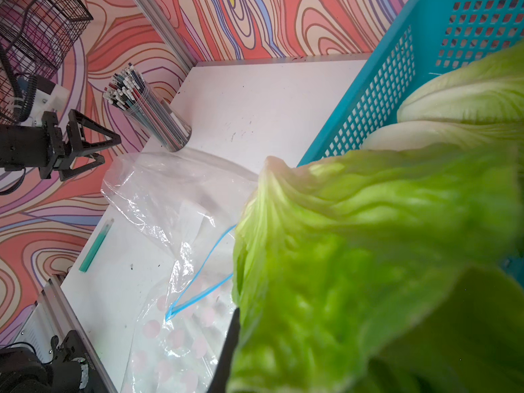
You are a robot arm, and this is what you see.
[request] If x were measured rightward from the left edge, which of the pencil cup at <151, 111> and the image centre would have the higher x, the object or the centre?
Options: the object | the centre
[reply] the centre
[request] If a text caption were centered exactly between the pencil cup at <151, 111> and the cabbage at <499, 84>, on which side of the caption would the pencil cup at <151, 111> be: right or left?
Options: right | left
[reply] left
[request] Someone ordered these by distance from the lens, farthest first: the cabbage at <499, 84>, then the pencil cup at <151, 111>. Is that correct or wrong?
Options: correct | wrong
[reply] wrong
